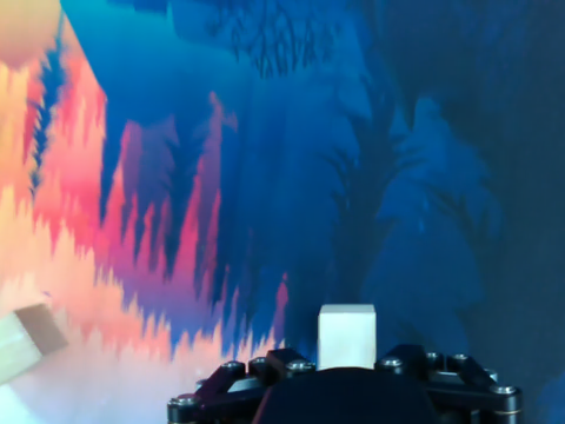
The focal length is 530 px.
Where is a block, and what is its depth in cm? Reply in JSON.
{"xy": [22, 337], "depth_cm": 28.3}
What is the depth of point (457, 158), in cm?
31.8
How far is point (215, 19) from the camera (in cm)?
31.6
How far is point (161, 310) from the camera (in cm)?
31.3
